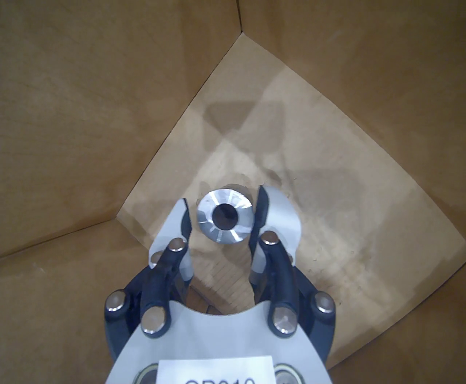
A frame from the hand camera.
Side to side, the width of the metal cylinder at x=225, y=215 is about 4cm.
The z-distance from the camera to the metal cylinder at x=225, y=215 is 12cm.
